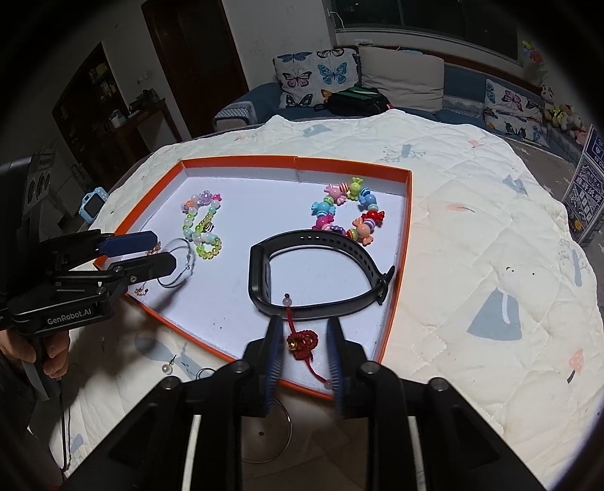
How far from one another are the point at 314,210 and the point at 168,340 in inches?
6.50

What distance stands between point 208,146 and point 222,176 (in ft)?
0.54

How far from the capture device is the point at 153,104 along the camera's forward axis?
5.252ft

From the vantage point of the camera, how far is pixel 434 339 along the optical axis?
0.12 meters

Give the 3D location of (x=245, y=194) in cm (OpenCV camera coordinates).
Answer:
(-6.3, -7.3, 24.1)

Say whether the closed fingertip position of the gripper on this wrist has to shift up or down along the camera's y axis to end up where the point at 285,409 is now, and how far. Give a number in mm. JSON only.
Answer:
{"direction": "down", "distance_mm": 51}

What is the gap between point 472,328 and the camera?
11.6 cm

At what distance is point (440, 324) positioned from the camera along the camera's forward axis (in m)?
0.13

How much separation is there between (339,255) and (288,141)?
22.1cm

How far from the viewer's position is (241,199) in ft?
0.78

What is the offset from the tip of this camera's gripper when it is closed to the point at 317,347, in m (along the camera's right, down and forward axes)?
(0.008, 0.016, 0.007)

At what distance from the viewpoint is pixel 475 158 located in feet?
0.72

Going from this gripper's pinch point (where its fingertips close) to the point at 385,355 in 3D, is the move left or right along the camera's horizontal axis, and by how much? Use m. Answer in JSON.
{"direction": "right", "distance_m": 0.048}

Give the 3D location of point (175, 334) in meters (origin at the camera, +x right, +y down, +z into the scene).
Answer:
(-0.101, 0.058, 0.157)

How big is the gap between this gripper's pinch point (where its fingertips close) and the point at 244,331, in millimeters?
48

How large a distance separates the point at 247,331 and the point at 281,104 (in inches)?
68.42

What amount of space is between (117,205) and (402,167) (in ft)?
1.59

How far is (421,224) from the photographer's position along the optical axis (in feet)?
0.58

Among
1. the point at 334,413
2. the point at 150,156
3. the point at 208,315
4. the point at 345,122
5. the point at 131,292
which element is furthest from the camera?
the point at 150,156

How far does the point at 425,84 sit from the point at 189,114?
2252 millimetres

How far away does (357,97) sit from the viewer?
1.09 m

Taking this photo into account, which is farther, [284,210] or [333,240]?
[284,210]

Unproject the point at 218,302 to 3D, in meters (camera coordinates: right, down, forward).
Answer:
(-0.065, 0.032, 0.167)

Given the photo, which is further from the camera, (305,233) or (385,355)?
(305,233)

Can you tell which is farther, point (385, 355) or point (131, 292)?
point (131, 292)

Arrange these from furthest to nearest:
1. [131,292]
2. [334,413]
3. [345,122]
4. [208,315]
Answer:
[345,122], [131,292], [208,315], [334,413]

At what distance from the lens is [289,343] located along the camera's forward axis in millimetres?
129
